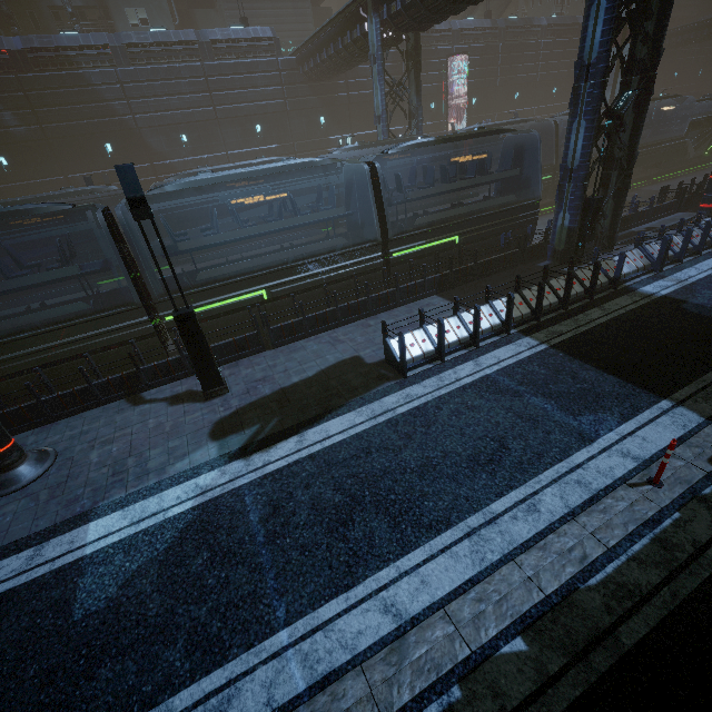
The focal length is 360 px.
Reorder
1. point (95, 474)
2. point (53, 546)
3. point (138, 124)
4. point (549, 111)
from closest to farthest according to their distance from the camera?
point (53, 546)
point (95, 474)
point (138, 124)
point (549, 111)

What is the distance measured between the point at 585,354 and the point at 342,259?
8256 mm

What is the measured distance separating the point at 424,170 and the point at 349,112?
23923mm

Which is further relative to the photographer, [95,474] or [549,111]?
[549,111]

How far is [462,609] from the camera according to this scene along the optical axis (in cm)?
471

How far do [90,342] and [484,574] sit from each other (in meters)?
11.7

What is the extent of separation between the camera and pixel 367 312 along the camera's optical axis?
498 inches

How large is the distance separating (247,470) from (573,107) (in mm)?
15457

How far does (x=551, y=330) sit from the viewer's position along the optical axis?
34.0ft

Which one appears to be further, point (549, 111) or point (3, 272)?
point (549, 111)

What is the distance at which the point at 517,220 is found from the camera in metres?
16.0

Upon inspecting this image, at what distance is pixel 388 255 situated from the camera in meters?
13.8

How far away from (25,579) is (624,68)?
70.9ft

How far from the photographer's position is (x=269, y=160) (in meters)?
17.5

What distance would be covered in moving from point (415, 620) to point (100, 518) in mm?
5996

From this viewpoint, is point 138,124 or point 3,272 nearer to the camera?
point 3,272

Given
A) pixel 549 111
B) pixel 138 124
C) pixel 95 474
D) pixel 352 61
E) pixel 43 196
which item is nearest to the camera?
pixel 95 474

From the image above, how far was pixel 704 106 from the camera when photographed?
31.5 meters

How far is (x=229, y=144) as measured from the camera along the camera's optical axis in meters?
30.3

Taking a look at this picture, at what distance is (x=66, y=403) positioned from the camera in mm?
9656

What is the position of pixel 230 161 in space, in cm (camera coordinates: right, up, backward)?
(-1082, 1678, -3077)

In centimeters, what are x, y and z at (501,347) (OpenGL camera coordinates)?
(406, 23, -996)

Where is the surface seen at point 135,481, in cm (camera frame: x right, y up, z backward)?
(-463, -262, -746)
